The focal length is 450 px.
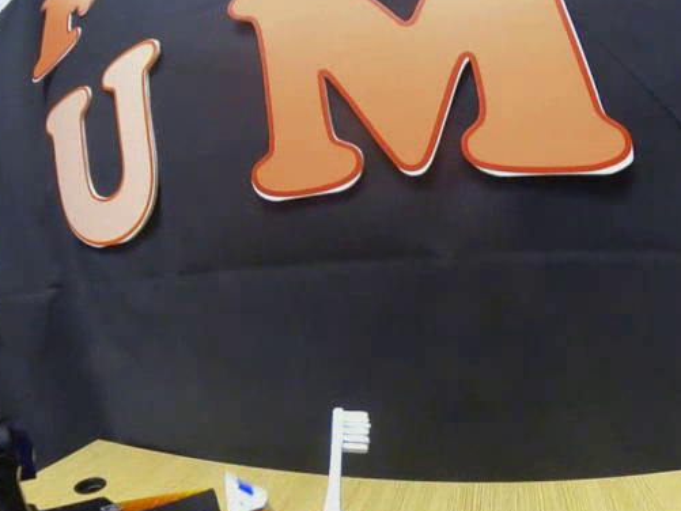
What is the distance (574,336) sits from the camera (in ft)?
1.179

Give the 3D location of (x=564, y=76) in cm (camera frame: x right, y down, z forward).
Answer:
(18.9, -18.6, 31.2)

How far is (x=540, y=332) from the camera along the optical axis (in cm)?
37.1

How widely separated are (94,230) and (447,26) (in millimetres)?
539

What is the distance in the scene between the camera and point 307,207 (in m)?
0.433

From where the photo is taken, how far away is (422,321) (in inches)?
16.28

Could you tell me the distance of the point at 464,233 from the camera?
1.250 ft

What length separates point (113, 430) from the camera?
647 mm

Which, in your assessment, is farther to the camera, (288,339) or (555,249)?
(288,339)

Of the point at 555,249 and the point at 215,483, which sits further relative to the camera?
the point at 215,483

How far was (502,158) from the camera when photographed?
351 millimetres

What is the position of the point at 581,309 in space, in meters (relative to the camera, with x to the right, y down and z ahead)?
(0.219, 0.046, 0.352)

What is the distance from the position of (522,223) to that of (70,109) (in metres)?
0.659

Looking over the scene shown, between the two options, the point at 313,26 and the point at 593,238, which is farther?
the point at 313,26

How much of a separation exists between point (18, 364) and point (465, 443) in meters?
0.780

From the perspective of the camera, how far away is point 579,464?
38.0 cm

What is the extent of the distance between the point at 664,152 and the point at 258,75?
397 mm

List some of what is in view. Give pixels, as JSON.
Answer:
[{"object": "white toothbrush", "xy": [339, 474]}]
